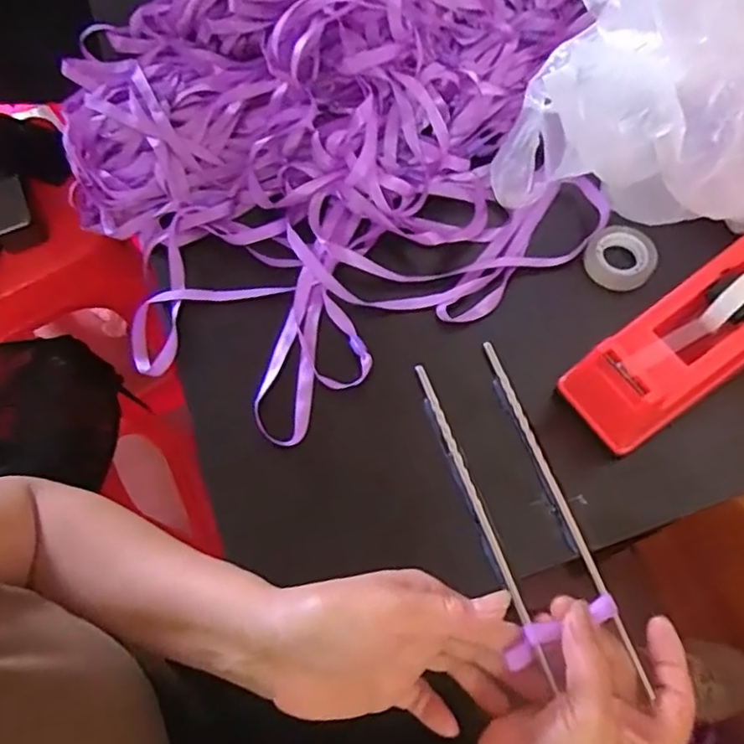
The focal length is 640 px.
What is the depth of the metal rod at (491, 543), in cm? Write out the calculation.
Opposite edges: (416, 365), (556, 694)
True size ≈ 21.6 cm
Size in pixels = √((556 − 416)² + (694 − 365)²) = 358 px
Distance = focal length × true size / size in pixels = 640 × 21.6 / 358 = 38.6 cm
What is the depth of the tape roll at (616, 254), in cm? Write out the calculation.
Opposite edges: (582, 258), (658, 258)
True size ≈ 5.4 cm
Size in pixels = 658 − 582 = 76 px
Distance = focal length × true size / size in pixels = 640 × 5.4 / 76 = 45.5 cm
